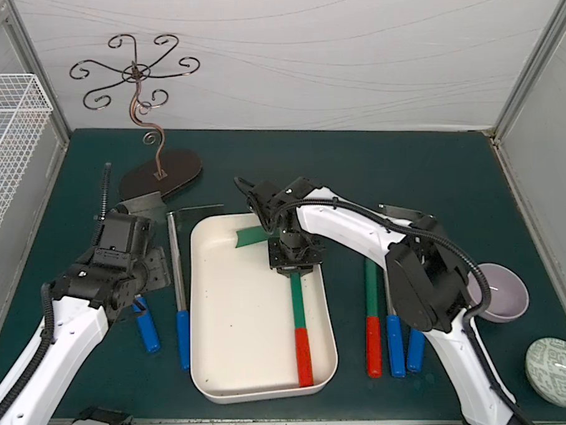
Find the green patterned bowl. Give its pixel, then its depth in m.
(561, 371), 0.836 m
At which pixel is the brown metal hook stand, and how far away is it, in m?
(163, 174), 1.121 m
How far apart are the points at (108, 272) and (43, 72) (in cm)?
72.3
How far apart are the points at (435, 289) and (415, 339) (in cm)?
32.3
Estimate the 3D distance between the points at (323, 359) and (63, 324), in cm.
51.4
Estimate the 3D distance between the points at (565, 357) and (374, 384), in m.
0.352
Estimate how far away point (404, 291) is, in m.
0.576
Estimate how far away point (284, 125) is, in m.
1.251
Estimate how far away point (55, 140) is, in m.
1.245
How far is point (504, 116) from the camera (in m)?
1.220
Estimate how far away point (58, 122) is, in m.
1.201
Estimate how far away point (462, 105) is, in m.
1.206
